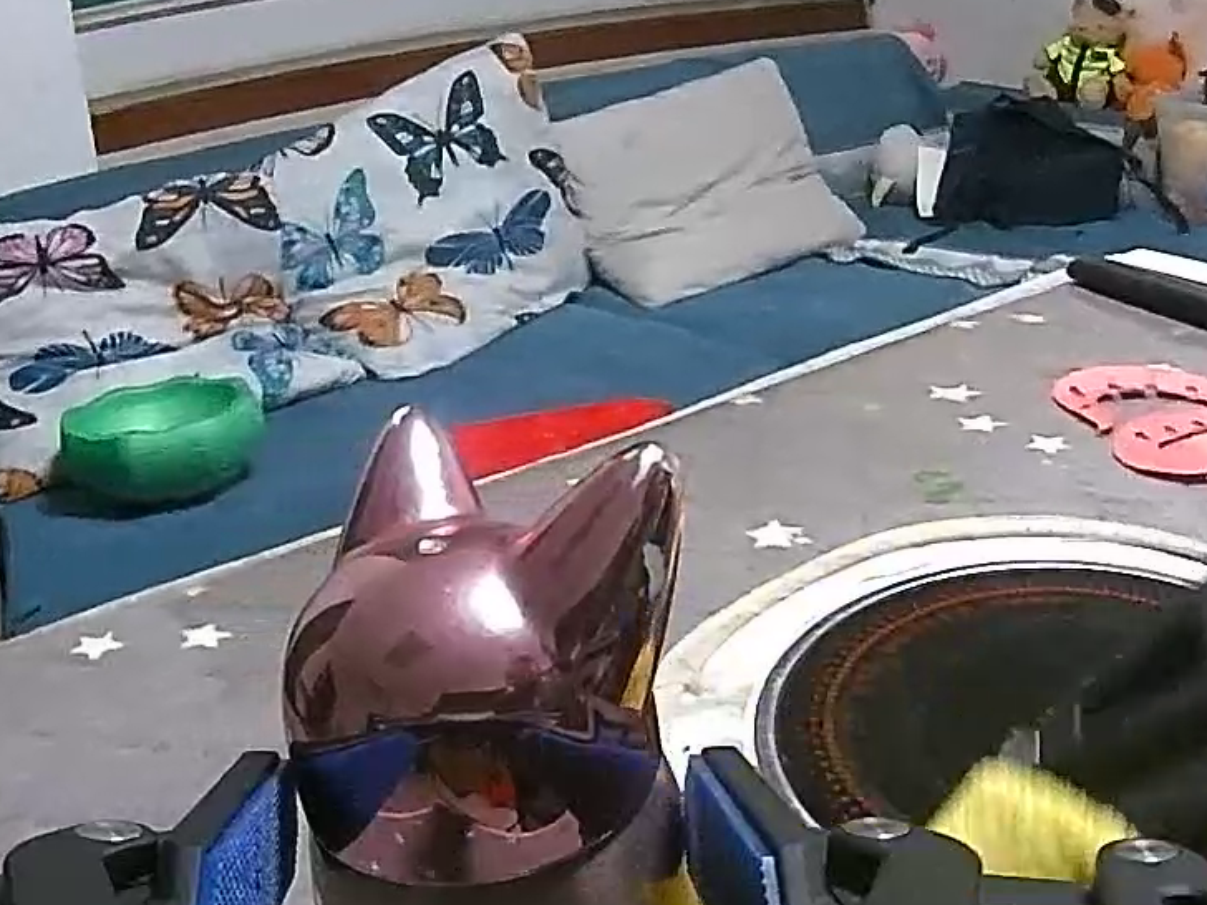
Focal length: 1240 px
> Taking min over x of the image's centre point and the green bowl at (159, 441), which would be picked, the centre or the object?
the object
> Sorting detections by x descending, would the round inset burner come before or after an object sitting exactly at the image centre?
before
